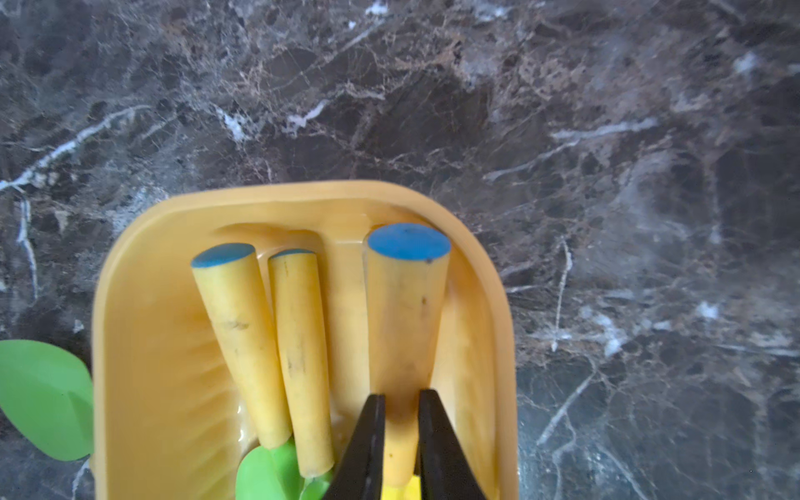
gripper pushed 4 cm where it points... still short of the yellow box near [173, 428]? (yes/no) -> No
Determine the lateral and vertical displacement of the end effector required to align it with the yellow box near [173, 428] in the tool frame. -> Left: 11 cm, then down: 5 cm
